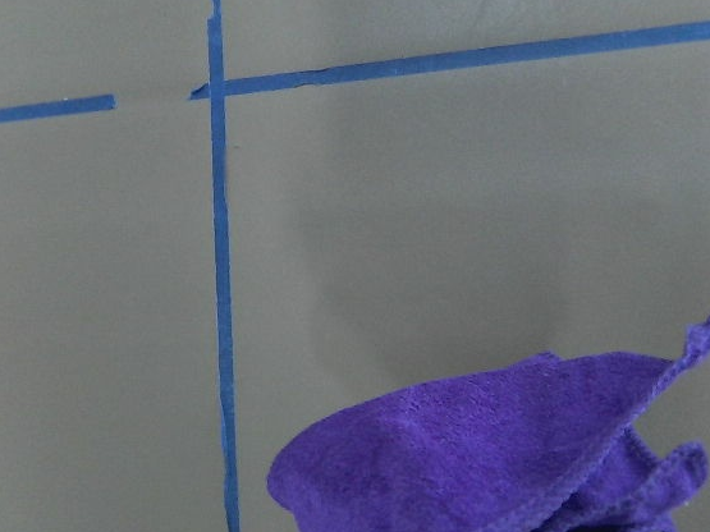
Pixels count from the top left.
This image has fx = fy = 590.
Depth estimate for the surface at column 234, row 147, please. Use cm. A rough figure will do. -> 38cm.
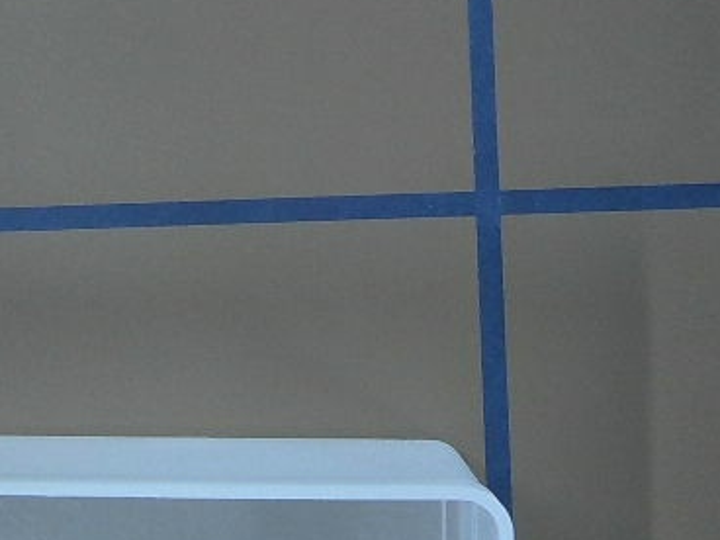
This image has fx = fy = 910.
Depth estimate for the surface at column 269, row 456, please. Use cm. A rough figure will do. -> 34cm.
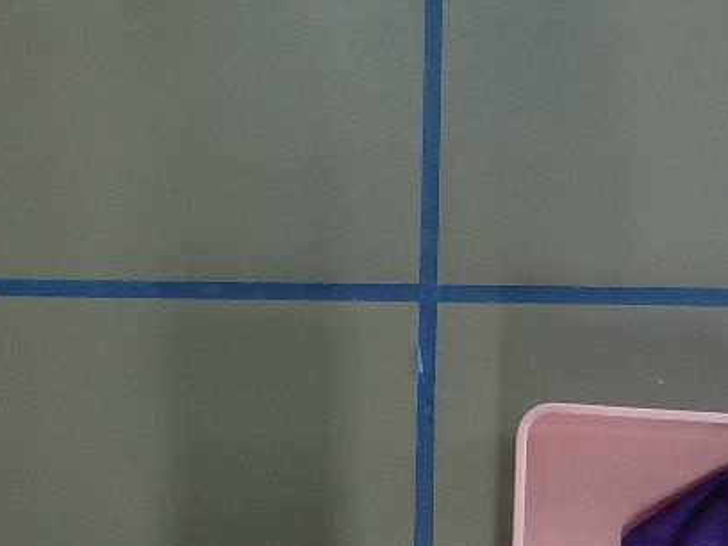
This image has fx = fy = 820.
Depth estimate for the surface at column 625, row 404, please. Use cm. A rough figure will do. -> 44cm.
